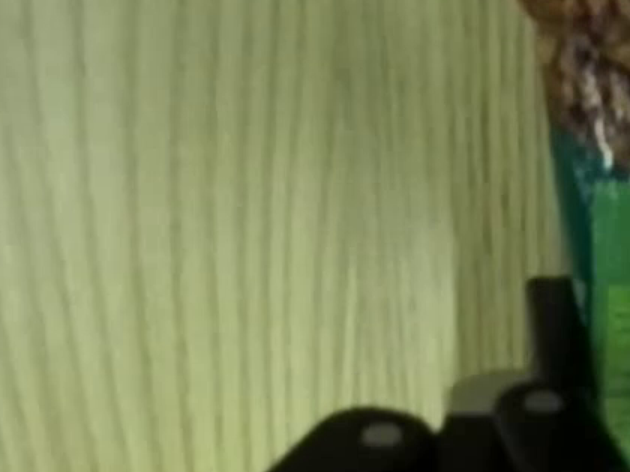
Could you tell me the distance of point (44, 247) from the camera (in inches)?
7.63

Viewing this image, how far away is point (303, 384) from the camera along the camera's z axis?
8.02 inches

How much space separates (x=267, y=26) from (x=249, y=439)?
0.080 metres

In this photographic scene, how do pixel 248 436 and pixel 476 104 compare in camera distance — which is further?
pixel 248 436

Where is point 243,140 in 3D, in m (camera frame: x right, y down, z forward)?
(-0.011, -0.016, 0.183)

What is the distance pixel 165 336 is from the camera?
0.201 meters

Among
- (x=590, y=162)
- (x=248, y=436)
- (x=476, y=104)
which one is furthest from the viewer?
(x=248, y=436)

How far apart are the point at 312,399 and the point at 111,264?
0.143 ft

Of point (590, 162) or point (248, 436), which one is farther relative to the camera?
point (248, 436)

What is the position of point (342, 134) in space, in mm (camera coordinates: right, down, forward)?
(5, -17, 181)

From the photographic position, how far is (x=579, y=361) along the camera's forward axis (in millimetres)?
140

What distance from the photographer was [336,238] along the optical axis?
7.48 inches

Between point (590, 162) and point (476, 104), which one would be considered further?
point (476, 104)

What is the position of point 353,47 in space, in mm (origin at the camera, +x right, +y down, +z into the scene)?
(6, -30, 174)

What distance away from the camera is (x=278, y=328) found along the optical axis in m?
0.199

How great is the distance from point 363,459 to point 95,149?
89 millimetres

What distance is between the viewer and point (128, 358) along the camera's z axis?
0.203 metres

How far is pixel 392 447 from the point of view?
11.8 centimetres

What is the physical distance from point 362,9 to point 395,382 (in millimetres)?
70

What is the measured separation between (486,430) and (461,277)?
0.223 ft

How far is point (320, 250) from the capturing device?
19.1cm

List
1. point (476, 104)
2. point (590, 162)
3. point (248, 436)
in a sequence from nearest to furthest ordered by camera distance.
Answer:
point (590, 162) → point (476, 104) → point (248, 436)

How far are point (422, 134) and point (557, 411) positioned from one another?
70 millimetres
